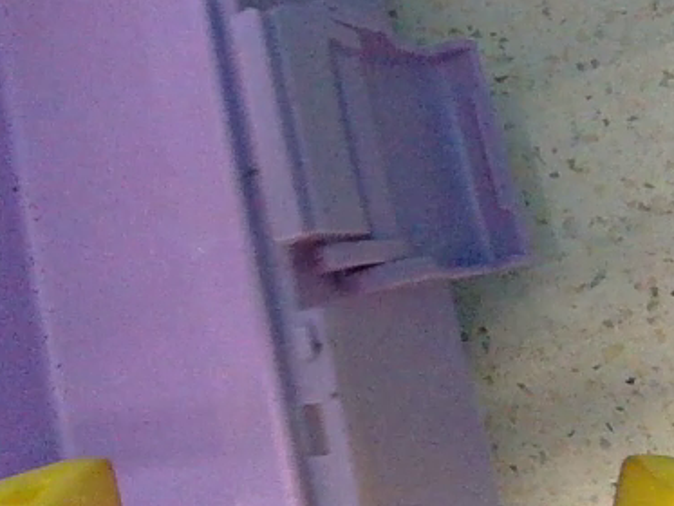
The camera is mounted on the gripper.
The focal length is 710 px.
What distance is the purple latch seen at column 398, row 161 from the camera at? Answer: 144 mm.
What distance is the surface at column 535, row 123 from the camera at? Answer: 168 mm.
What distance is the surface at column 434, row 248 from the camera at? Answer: 147 mm.
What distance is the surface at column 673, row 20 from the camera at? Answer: 156 mm.
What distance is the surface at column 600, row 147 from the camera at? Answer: 162 mm.
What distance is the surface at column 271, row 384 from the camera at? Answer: 111 mm.
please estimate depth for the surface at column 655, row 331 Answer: 158 mm.
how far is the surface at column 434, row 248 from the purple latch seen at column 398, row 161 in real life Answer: 20 mm.
